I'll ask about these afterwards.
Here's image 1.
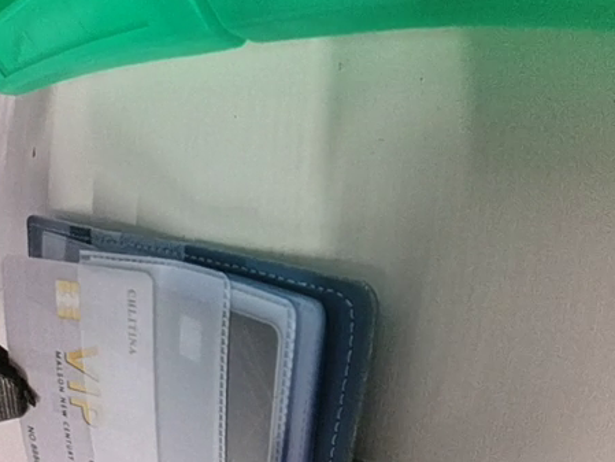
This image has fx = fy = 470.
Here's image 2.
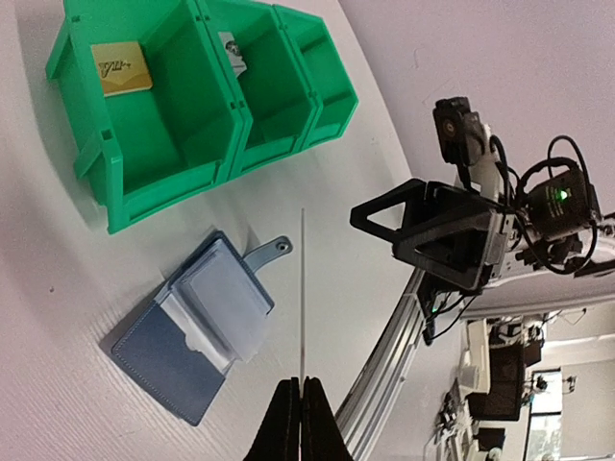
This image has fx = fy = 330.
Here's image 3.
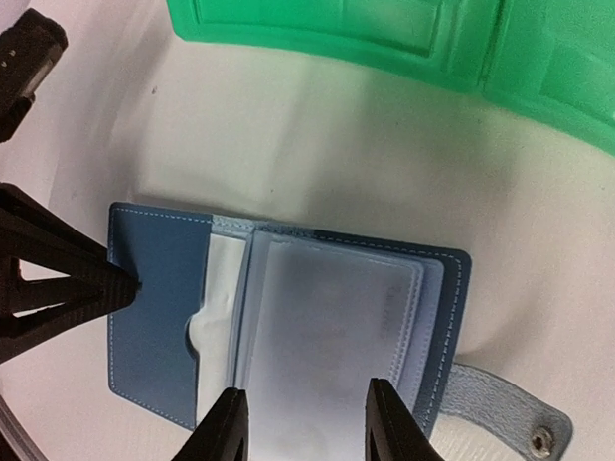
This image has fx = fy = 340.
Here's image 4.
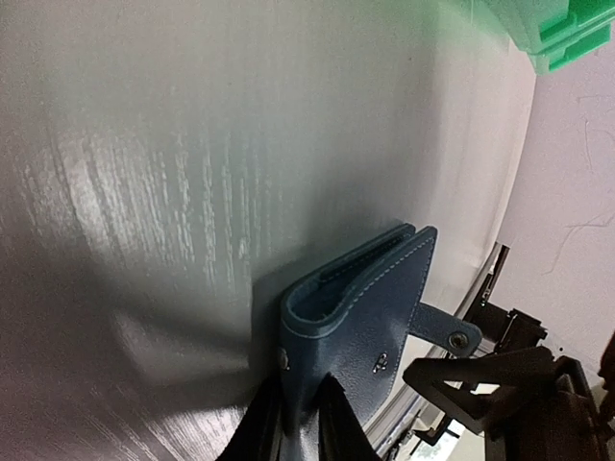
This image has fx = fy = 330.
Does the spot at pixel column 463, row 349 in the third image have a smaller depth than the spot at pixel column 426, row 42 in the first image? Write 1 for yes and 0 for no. 0
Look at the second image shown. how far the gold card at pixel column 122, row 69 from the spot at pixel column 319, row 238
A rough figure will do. roughly 32cm
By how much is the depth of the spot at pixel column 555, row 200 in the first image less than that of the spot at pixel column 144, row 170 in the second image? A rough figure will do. 19cm
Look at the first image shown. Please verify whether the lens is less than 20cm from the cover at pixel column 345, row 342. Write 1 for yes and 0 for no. 1
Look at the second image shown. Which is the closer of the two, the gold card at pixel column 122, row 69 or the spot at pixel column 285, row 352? the gold card at pixel column 122, row 69
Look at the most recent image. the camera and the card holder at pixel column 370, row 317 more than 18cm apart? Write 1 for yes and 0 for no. 0
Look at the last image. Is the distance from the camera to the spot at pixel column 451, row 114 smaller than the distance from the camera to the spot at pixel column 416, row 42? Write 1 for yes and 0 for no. 0
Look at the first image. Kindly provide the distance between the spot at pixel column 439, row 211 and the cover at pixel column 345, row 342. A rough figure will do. roughly 3cm
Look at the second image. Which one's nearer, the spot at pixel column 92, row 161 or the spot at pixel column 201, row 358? the spot at pixel column 92, row 161
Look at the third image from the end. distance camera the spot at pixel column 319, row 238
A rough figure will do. roughly 44cm
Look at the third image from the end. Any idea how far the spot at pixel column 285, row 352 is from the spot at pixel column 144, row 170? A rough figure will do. roughly 24cm
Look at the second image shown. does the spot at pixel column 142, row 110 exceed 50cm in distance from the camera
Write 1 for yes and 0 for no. 0
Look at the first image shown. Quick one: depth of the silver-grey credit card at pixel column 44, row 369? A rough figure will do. roughly 13cm
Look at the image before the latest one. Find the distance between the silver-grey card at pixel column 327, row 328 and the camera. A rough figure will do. roughly 12cm
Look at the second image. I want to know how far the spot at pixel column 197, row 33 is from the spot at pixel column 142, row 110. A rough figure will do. roughly 9cm
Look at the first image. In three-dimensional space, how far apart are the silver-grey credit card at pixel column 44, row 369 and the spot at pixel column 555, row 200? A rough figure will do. roughly 15cm
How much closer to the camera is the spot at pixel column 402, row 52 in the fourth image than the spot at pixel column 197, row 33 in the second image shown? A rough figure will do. 16cm
